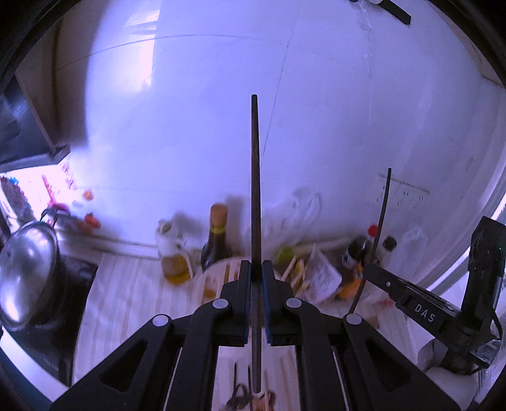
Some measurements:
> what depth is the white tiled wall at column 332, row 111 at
Estimated at 27.0 centimeters.
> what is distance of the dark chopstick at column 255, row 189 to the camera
Its depth is about 12.6 centimeters.
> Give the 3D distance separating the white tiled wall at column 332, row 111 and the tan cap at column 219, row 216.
approx 26.7 centimeters
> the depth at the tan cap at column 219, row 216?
I'd estimate 33.5 centimeters.
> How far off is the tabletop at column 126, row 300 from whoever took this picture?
Its depth is about 37.1 centimeters.
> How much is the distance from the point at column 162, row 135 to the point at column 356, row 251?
50.0 centimeters or so.
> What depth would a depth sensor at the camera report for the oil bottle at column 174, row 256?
It's 38.1 centimeters away.
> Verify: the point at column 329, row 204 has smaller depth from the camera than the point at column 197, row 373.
no
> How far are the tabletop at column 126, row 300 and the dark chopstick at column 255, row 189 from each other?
That's roughly 46.5 centimeters.
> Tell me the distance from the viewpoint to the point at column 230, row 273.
The camera is 29.1 centimeters from the point at column 230, row 273.
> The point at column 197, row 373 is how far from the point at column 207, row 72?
I get 31.5 centimeters.
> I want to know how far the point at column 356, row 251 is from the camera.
About 44.3 centimeters from the camera.
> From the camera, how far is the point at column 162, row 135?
28.0 centimeters.
